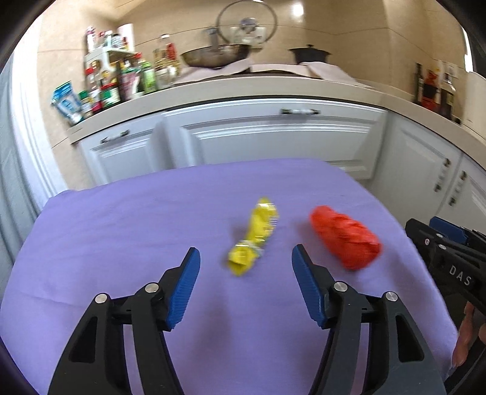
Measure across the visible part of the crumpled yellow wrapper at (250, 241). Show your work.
True span ≈ 8.7 cm
Endpoints: (233, 273), (273, 204)
Apparent span = √((273 - 233)² + (273 - 204)²) = 80 px
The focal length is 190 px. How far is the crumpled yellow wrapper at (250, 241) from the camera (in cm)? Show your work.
Distance from the camera = focal length · true span / apparent span = 190 · 8.7 / 80 = 20.7 cm
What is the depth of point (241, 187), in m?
0.299
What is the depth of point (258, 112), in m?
0.474
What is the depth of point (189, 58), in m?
0.552
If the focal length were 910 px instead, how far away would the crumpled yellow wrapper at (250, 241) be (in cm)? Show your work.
Distance from the camera = focal length · true span / apparent span = 910 · 8.7 / 80 = 99.0 cm
